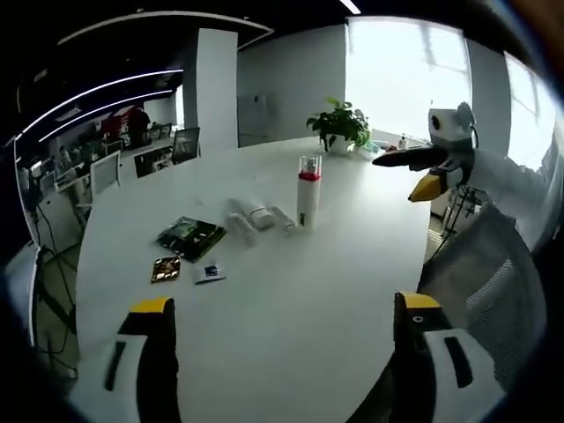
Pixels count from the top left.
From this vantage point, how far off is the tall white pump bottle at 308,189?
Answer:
368 millimeters.
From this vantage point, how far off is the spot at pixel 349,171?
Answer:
797 millimeters.
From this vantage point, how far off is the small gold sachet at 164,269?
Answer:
293 millimeters.
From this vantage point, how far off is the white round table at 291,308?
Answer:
248 millimeters.
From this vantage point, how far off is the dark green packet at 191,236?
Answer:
382 millimeters.
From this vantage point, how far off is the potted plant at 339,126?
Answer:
974 millimeters.
